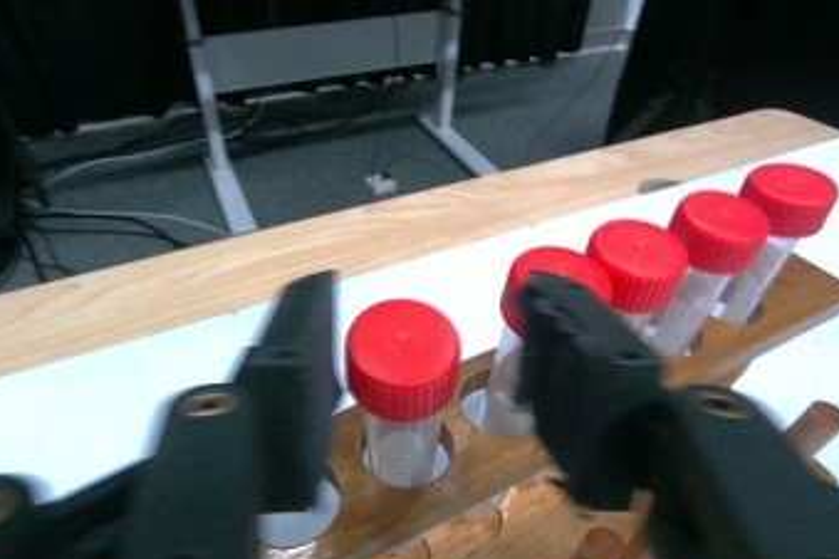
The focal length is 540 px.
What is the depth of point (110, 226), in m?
1.435
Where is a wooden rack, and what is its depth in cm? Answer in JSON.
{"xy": [367, 552], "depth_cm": 11.6}
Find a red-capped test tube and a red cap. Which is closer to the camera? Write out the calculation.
Red-capped test tube: at (790, 191), depth ≈ 13.7 cm
Red cap: at (402, 345), depth ≈ 9.0 cm
Comparison: 9.0 < 13.7
Closer to the camera: red cap
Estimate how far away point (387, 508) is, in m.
0.120
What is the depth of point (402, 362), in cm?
9.3
